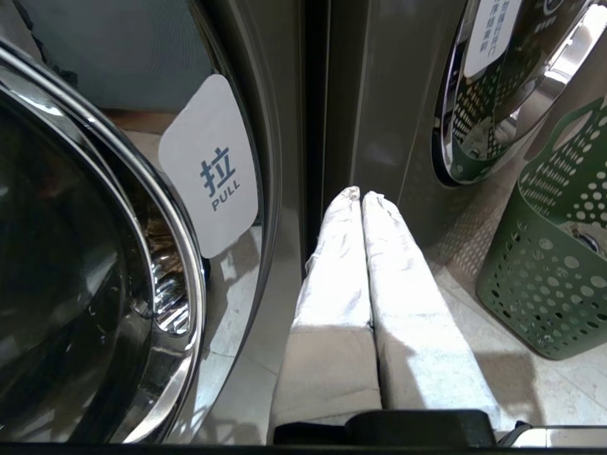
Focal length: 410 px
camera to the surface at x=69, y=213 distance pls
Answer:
7.0 in
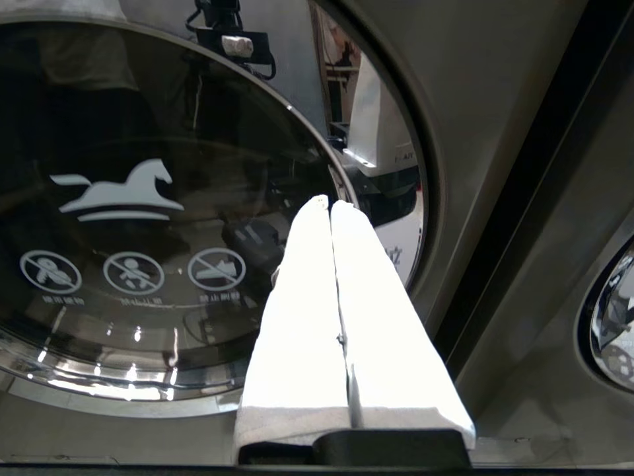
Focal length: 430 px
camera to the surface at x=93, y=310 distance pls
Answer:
16.3 in
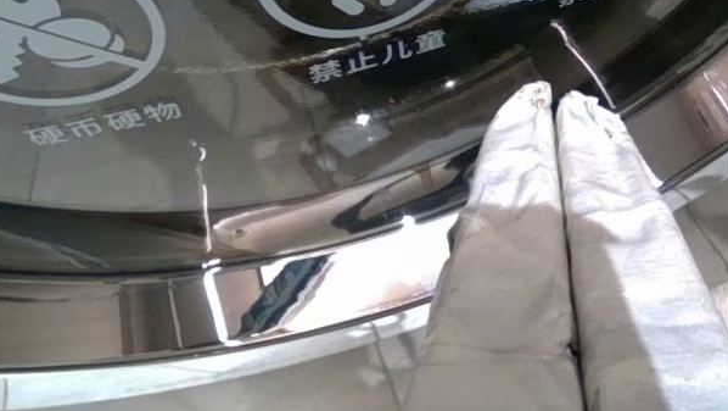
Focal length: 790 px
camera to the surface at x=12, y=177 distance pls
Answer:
9.1 in
